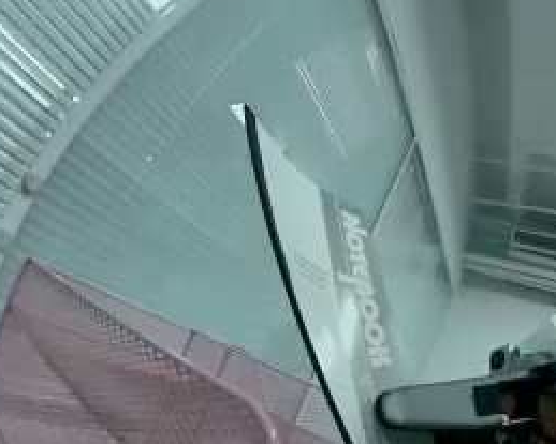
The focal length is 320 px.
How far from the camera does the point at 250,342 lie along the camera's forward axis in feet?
3.195

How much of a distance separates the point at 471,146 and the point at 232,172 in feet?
8.871

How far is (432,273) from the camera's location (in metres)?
2.425

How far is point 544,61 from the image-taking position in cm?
181.1

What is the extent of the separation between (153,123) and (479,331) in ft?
11.329

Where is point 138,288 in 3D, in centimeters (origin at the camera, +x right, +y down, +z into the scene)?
(-30.8, 13.2, 71.5)

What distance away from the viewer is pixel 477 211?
332.7 centimetres

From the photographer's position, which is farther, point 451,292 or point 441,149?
point 451,292

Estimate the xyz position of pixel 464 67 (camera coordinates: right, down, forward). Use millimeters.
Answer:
(1307, -1262, 2184)

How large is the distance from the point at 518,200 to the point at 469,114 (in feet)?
4.040

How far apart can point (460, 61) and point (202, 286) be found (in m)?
2.349

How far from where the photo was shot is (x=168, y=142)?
74.7 centimetres

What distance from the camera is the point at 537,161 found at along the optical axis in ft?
7.948

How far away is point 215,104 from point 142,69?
0.639 feet

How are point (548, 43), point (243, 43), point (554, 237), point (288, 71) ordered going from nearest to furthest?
point (243, 43) → point (288, 71) → point (548, 43) → point (554, 237)

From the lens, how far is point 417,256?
6.763 feet

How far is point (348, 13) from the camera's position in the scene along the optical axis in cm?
115.4

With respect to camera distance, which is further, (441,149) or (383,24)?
(441,149)

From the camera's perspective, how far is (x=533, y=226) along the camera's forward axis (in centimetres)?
294.0

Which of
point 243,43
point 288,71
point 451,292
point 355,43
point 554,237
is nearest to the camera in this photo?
point 243,43

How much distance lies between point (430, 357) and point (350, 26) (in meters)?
2.959

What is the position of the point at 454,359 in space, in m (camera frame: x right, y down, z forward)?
(1.784, 1.392, 2.781)

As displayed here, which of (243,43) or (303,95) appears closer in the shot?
(243,43)
